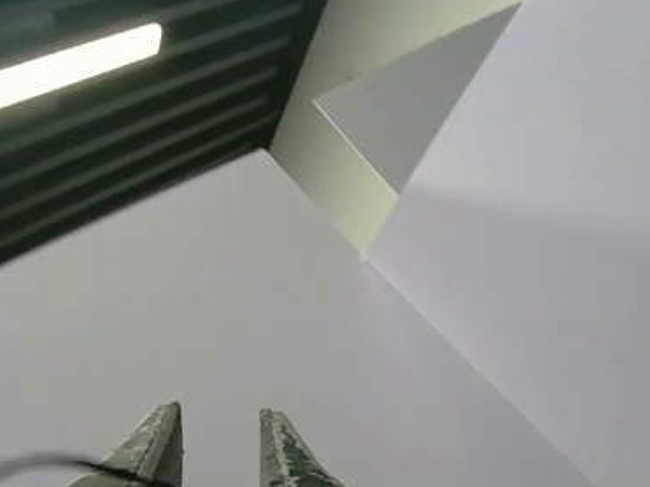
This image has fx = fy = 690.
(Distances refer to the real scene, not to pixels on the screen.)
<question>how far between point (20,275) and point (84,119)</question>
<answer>156.5 cm</answer>
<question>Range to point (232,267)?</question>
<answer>111.3 cm</answer>
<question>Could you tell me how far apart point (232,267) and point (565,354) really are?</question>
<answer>52.7 cm</answer>
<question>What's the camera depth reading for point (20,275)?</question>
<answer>96.5 cm</answer>
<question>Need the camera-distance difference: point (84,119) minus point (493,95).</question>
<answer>145.3 cm</answer>
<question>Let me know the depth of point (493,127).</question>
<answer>96.3 cm</answer>
